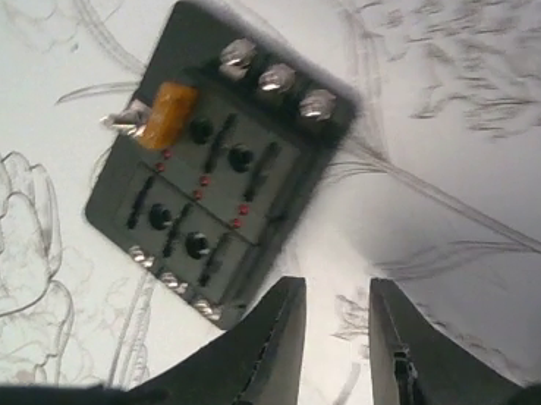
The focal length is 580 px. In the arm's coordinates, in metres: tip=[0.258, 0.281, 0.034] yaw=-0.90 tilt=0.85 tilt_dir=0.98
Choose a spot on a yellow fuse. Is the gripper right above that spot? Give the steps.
Yellow fuse: at (175, 100)
Going straight down, the gripper lands at: (357, 273)
Error right in the picture ≈ -0.043 m
Error up in the picture ≈ 0.051 m
Picture right, in the arm's axes = (cos(yaw), sin(yaw)) = (cos(-0.90), sin(-0.90)) = (0.622, -0.783)
Picture up, in the arm's axes = (-sin(yaw), cos(yaw)) = (0.783, 0.622)
Move = error right × picture right + error up × picture up = -0.043 × (0.622, -0.783) + 0.051 × (0.783, 0.622) = (0.013, 0.065) m
Target = tip + move = (0.258, 0.281) + (0.013, 0.065) = (0.271, 0.346) m
Distance to move = √(0.013² + 0.065²) = 0.066 m
Lined up (within 0.02 m)? 0.066 ≥ 0.02, so no
